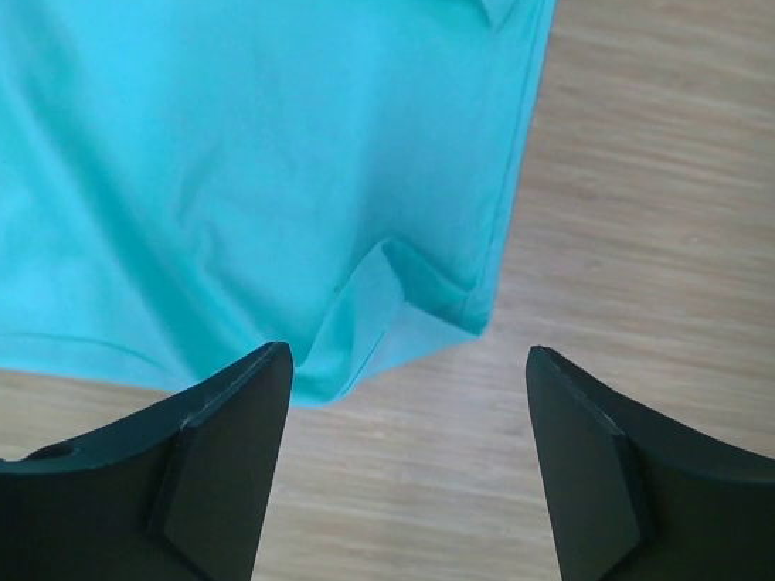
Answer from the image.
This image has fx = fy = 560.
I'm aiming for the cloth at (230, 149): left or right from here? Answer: Left
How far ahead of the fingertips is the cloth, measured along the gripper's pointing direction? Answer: ~13.4 cm
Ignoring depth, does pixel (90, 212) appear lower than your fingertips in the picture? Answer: No
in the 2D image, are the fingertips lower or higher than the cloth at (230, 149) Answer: Lower
